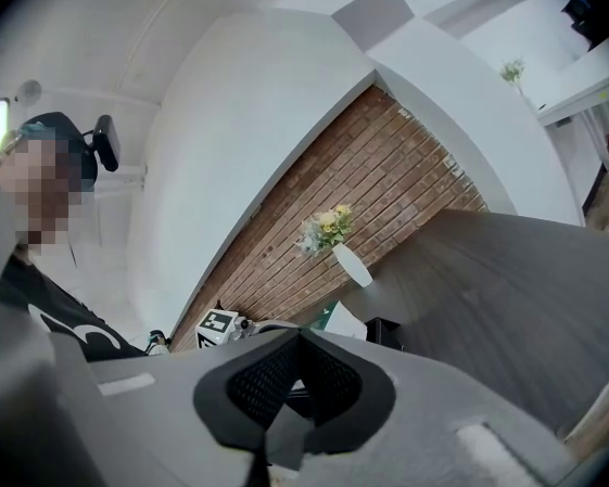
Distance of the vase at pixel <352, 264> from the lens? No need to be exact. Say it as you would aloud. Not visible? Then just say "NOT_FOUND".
six hundred thirty-six millimetres
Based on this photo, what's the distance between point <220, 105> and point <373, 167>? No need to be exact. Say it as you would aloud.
nine hundred sixty-eight millimetres
